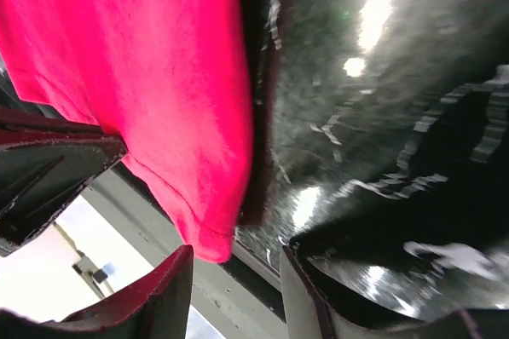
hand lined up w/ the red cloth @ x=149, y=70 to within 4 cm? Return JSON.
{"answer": false}
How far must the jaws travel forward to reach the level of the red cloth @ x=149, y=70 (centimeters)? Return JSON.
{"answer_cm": 4.2}
